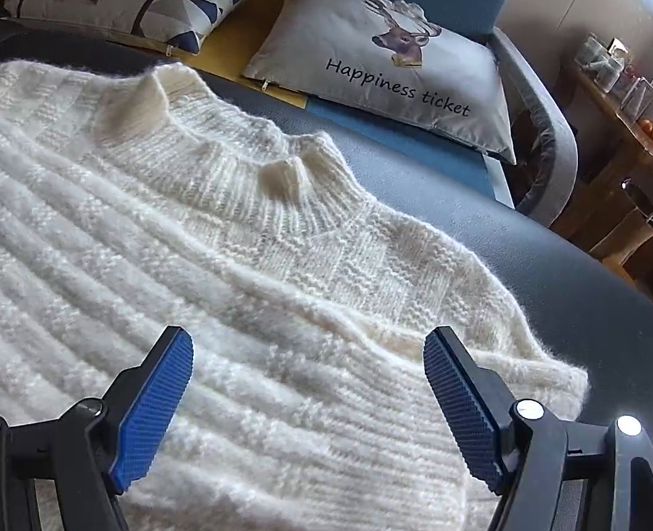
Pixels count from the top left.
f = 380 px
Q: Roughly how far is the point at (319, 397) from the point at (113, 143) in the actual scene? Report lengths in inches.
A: About 6.7in, straight-line.
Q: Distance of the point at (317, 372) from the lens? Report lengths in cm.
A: 14.3cm from the camera.
